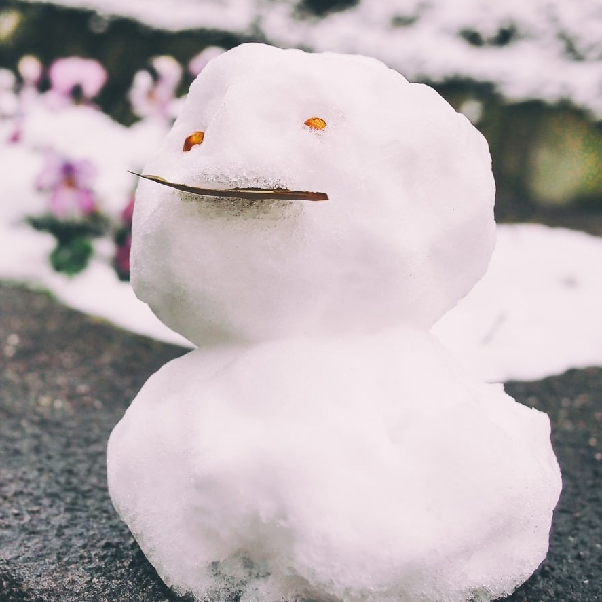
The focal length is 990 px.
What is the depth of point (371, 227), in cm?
31.3
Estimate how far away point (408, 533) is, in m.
0.297
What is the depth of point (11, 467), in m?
0.438
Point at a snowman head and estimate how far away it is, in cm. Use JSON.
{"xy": [307, 237], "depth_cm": 31.3}
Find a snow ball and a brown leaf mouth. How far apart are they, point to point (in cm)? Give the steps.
Snow ball: pixel (335, 479), depth: about 29.8 cm
Brown leaf mouth: pixel (239, 191), depth: about 30.2 cm
Difference in the image plane: about 9.2 cm
Depth difference = 30.2 - 29.8 = 0.4 cm
Straight-line distance = sqrt(difference in the image plane^2 + depth difference^2) = sqrt(9.2^2 + 0.4^2) = 9.2 cm
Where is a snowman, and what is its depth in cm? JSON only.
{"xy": [324, 353], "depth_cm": 32.2}
